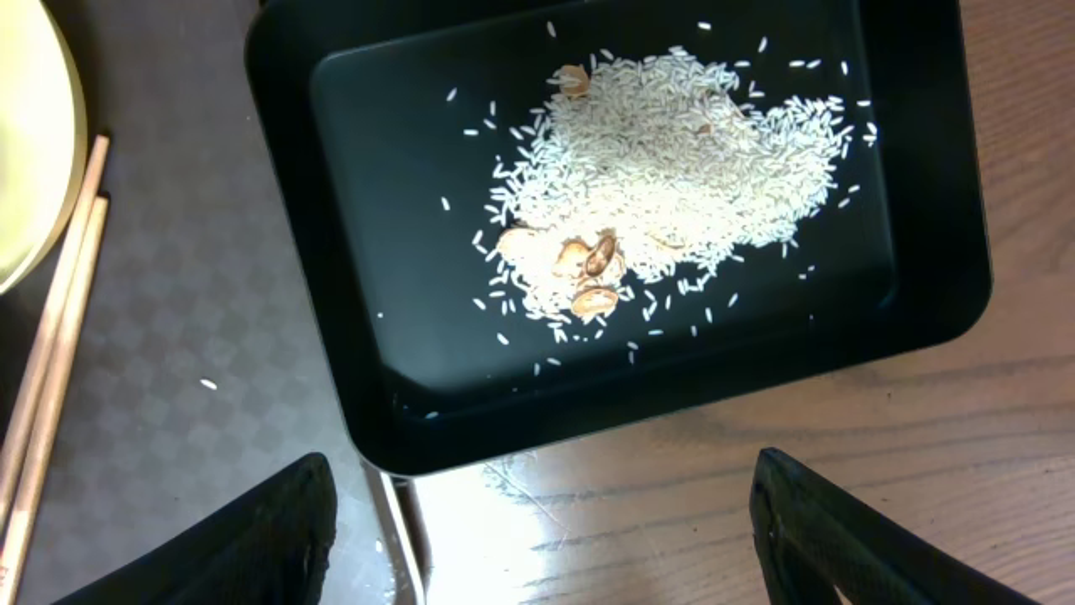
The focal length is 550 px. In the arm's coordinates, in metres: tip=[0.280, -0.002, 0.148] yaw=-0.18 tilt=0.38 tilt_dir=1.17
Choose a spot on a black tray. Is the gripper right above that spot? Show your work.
Black tray: pixel (336, 200)
Spot straight below the gripper: (504, 354)
Offset right in the image ≈ -0.073 m
Offset up in the image ≈ 0.068 m
Image right, in the arm's axes = (cos(yaw), sin(yaw)) = (cos(-0.18), sin(-0.18)) = (0.984, -0.179)
Image up, in the arm's axes = (-sin(yaw), cos(yaw)) = (0.179, 0.984)
Move = offset right * image right + offset up * image up = -0.073 * (0.984, -0.179) + 0.068 * (0.179, 0.984) = (-0.060, 0.080) m
New position = tip + move = (0.280, -0.002) + (-0.060, 0.080) = (0.220, 0.078) m
Length of the move = sqrt((-0.060)^2 + 0.080^2) = 0.100 m
Lined up (within 0.02 m)? 0.100 >= 0.02, so no
